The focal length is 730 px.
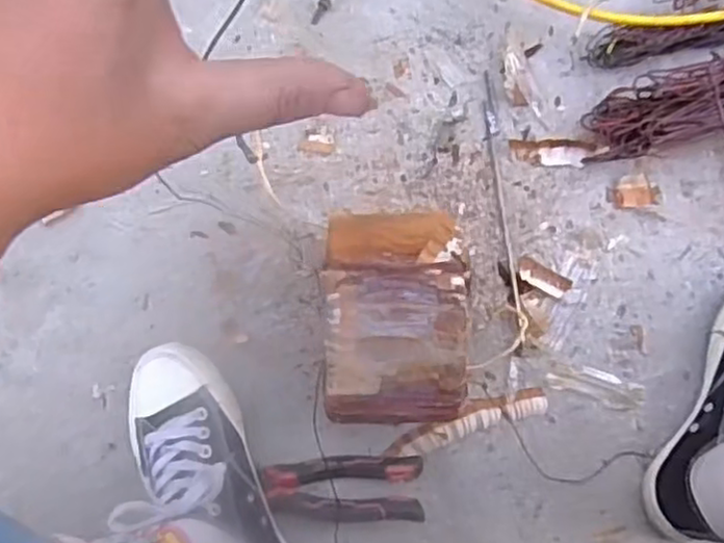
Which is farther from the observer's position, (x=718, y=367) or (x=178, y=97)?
(x=718, y=367)

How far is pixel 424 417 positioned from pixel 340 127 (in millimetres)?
291

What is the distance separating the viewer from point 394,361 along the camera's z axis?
50.1 centimetres

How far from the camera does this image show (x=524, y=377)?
2.140 ft

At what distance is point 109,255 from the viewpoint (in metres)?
0.658

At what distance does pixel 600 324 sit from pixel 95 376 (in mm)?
457

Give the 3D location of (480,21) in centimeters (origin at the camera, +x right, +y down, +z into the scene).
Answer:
(11.2, -23.7, 69.5)

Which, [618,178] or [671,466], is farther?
[618,178]

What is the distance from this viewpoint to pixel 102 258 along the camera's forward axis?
0.657 m

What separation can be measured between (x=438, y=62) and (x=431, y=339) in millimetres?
312

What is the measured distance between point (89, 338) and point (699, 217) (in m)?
0.567

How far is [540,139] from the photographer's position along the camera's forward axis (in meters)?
0.676

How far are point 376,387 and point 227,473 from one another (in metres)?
0.151

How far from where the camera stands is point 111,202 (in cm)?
66.2

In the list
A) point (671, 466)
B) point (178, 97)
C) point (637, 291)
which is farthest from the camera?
point (637, 291)

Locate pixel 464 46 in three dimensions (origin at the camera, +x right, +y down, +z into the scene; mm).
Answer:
(97, -214, 695)

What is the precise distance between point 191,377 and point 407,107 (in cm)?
31.7

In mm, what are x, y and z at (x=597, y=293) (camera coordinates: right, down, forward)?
(212, 20, 667)

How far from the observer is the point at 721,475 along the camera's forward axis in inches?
22.24

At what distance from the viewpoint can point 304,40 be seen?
0.693m

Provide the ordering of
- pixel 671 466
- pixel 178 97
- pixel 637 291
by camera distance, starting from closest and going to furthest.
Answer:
pixel 178 97 → pixel 671 466 → pixel 637 291

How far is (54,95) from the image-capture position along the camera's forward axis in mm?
183
